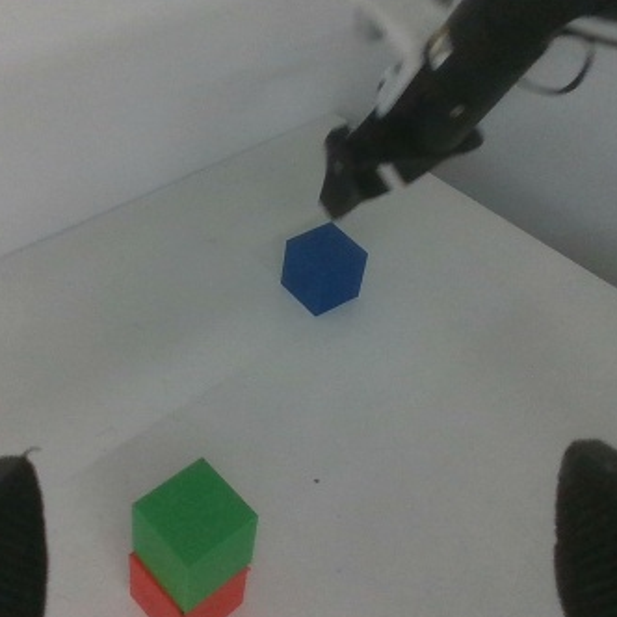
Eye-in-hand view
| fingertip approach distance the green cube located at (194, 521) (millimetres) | 287 |
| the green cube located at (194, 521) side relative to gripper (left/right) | left |
